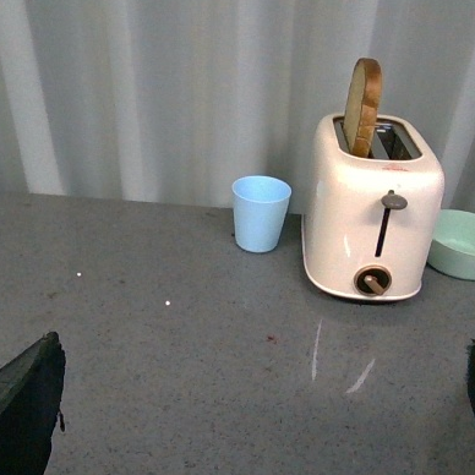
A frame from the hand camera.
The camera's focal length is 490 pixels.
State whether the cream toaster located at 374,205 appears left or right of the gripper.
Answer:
Right.
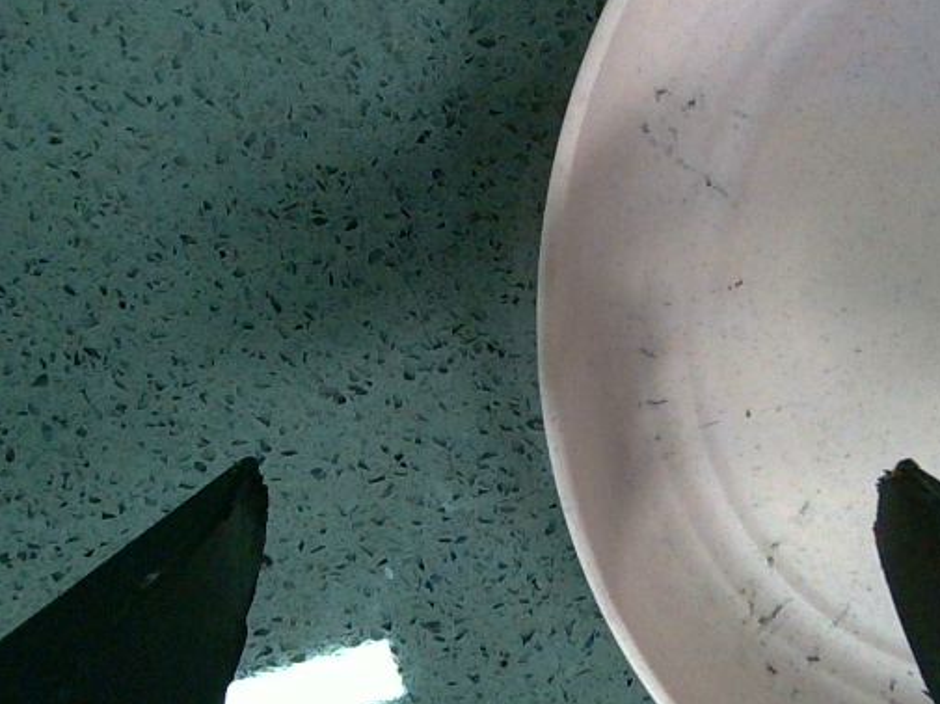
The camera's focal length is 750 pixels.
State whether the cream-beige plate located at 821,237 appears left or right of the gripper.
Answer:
Right.
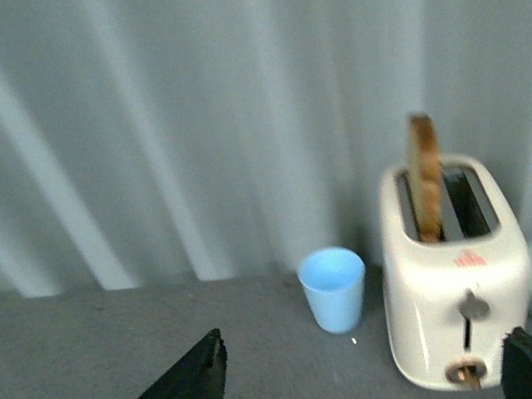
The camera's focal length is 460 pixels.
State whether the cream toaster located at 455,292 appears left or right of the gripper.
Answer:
Right.
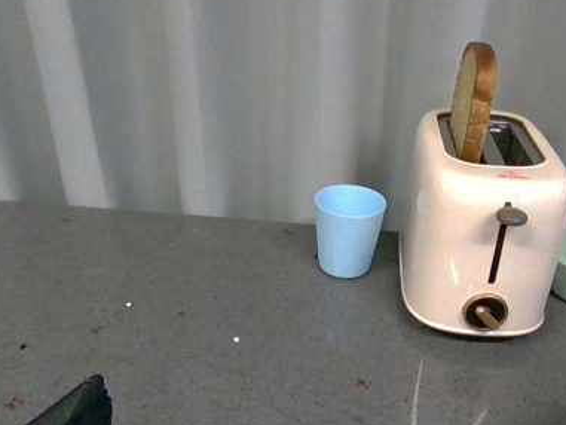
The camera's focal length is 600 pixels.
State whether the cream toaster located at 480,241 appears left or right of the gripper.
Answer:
Right.
